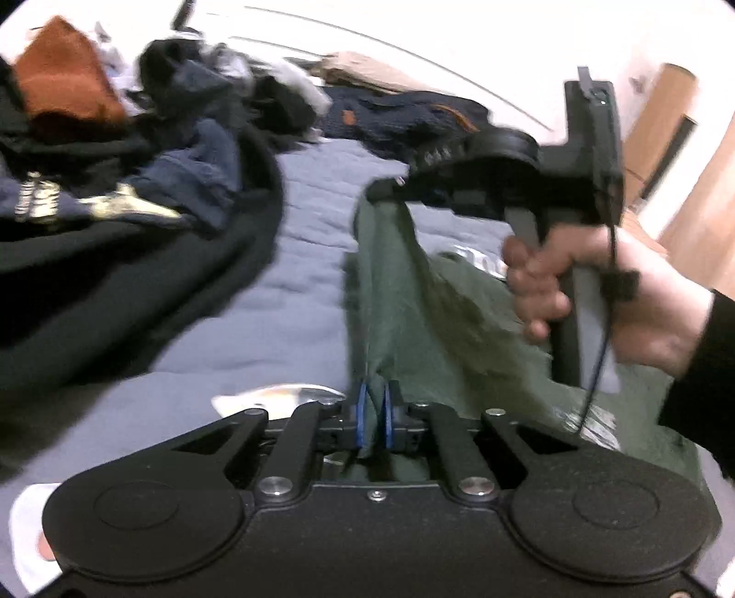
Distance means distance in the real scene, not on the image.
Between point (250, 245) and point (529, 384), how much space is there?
26.5cm

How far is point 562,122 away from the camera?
1.56 metres

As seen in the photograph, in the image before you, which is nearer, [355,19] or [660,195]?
[355,19]

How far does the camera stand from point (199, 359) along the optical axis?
186 mm

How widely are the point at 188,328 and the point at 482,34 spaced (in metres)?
1.79

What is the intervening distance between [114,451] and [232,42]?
5.534 ft

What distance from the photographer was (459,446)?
0.255 feet

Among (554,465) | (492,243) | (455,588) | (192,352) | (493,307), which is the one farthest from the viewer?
(492,243)

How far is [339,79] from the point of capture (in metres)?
1.07

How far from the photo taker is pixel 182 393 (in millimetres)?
166

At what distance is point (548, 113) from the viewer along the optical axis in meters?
1.52

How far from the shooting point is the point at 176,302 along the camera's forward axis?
189mm

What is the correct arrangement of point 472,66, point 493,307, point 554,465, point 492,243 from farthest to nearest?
point 472,66
point 492,243
point 493,307
point 554,465

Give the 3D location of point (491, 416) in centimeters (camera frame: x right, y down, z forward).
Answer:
(3.4, 3.3, 9.3)

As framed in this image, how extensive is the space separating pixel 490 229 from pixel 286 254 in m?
0.43

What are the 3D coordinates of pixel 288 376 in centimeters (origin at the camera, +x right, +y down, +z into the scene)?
(-5.5, 4.5, 20.7)

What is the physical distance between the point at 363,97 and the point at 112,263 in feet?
2.77

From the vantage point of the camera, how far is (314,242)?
1.071 feet

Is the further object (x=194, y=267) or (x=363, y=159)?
(x=363, y=159)

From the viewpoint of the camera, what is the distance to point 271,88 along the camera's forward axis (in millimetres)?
449

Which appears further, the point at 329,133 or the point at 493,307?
the point at 329,133

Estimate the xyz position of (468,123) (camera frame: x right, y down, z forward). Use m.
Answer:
(0.240, -0.470, 0.788)

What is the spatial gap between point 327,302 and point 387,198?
0.09 meters
